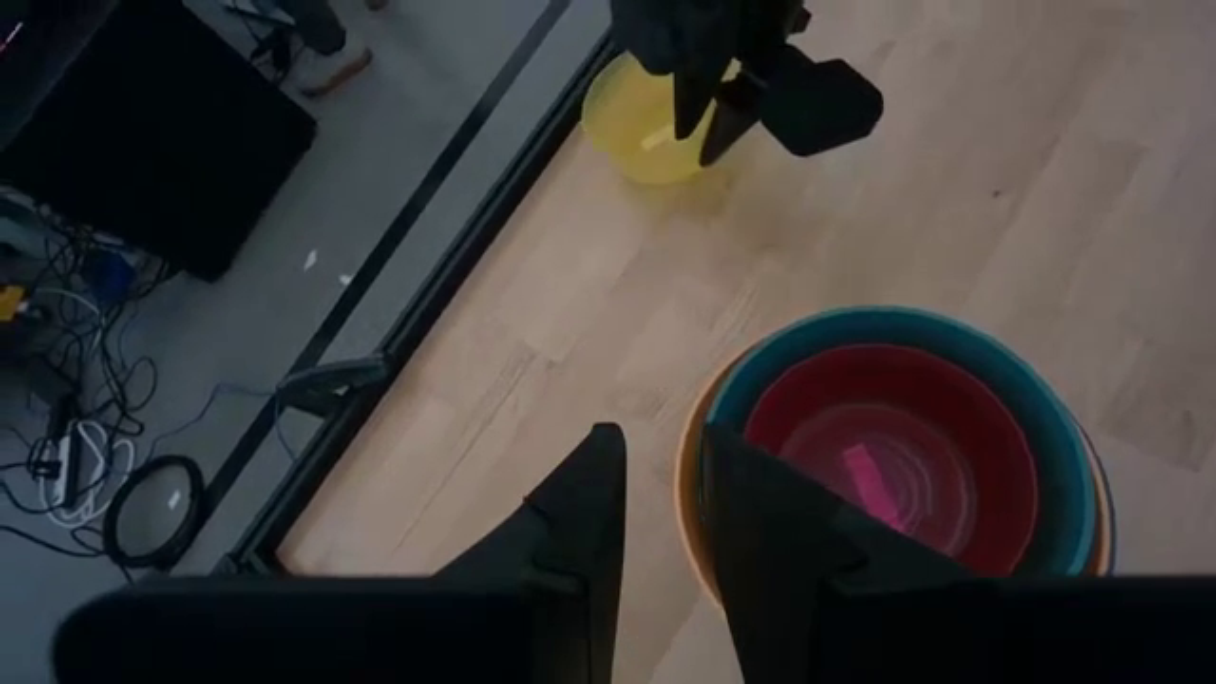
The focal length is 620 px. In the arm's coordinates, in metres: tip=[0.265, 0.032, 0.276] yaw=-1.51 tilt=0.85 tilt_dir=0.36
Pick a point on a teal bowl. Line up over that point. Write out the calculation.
Teal bowl: at (901, 325)
Where the gripper would land: (788, 584)
Error right in the picture ≈ 0.071 m
Error up in the picture ≈ 0.103 m
Picture right, in the arm's axes = (cos(yaw), sin(yaw)) = (cos(-1.51), sin(-1.51)) = (0.061, -0.998)
Picture up, in the arm's axes = (-sin(yaw), cos(yaw)) = (0.998, 0.061)
Move = error right * picture right + error up * picture up = 0.071 * (0.061, -0.998) + 0.103 * (0.998, 0.061) = (0.107, -0.065) m
New position = tip + move = (0.265, 0.032) + (0.107, -0.065) = (0.372, -0.033) m
Length of the move = sqrt(0.107^2 + (-0.065)^2) = 0.125 m
Lined up already (within 0.02 m)? 0.125 >= 0.02, so no
